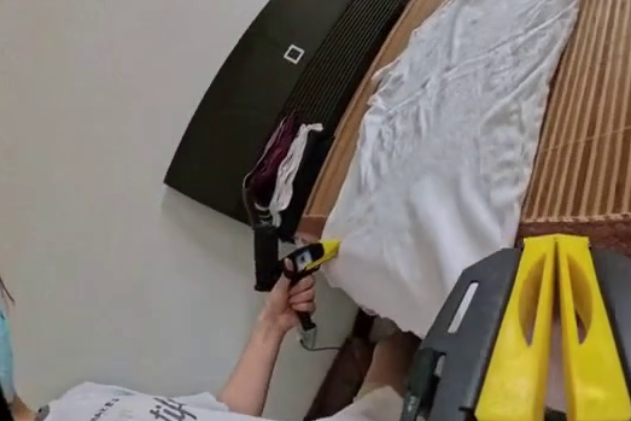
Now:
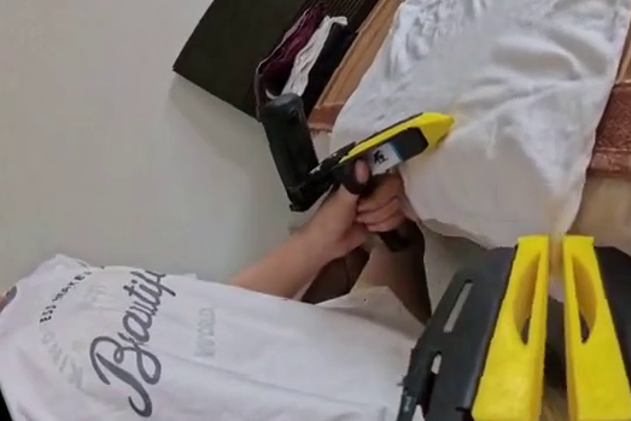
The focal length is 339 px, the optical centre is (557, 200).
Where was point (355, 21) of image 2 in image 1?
[331, 123]
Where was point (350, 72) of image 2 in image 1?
[330, 181]
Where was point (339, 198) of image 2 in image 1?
moved
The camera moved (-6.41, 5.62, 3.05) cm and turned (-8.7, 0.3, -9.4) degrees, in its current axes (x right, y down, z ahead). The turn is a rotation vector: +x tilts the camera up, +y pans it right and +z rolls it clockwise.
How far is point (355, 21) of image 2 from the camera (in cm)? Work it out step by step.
In image 1: (331, 123)
Lens distortion: too large to triangulate
Depth by eye ~ 128.7 cm
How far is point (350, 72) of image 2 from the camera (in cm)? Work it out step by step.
In image 1: (330, 181)
Lens distortion: too large to triangulate
Depth by eye ~ 74.6 cm
